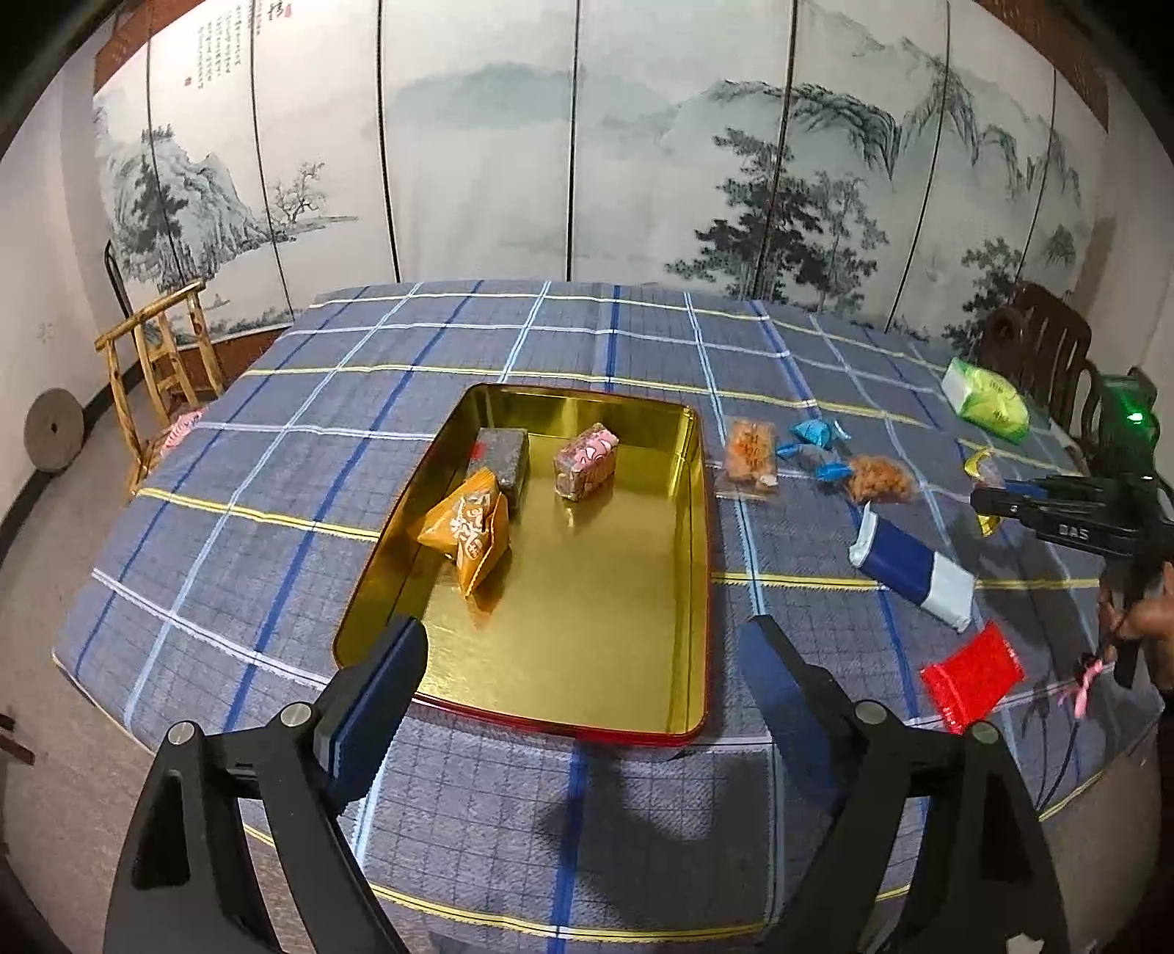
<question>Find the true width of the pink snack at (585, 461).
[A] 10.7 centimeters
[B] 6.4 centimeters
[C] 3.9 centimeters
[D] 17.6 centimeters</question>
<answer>[C]</answer>
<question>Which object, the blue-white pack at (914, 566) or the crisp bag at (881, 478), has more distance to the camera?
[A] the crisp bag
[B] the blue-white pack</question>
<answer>[A]</answer>
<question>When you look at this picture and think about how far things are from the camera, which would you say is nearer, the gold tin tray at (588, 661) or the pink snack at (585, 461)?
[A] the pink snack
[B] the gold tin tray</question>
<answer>[B]</answer>
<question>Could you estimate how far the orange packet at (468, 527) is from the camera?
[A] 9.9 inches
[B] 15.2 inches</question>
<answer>[A]</answer>
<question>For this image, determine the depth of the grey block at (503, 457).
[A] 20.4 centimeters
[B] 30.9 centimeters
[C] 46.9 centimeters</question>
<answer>[B]</answer>
